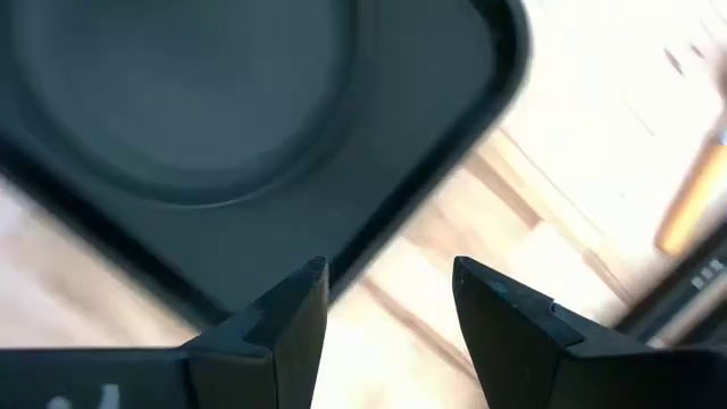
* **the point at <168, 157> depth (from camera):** 11.1in
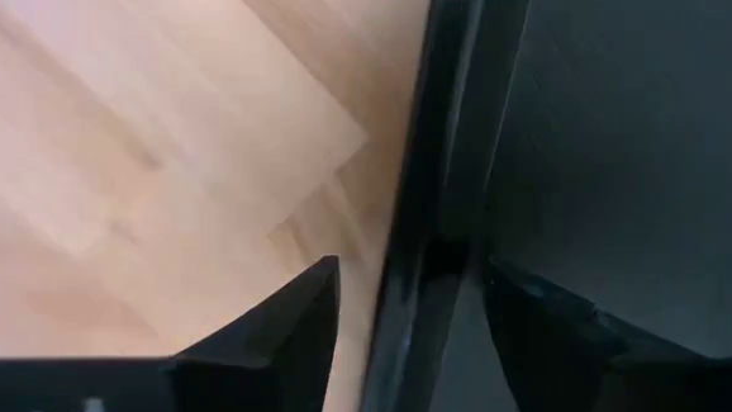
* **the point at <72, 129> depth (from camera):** 4.3in
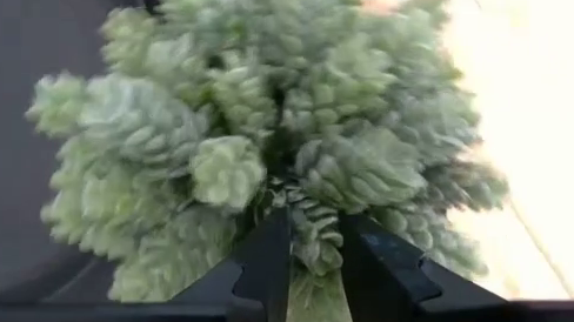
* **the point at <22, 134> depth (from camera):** 8.4in
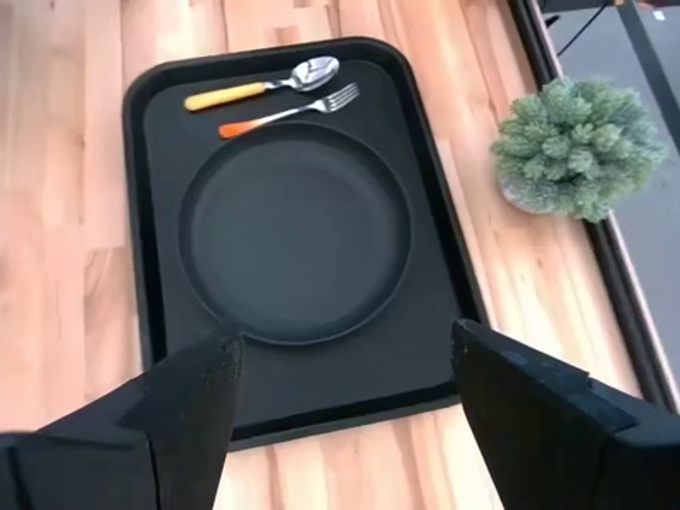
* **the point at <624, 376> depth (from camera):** 20.2in
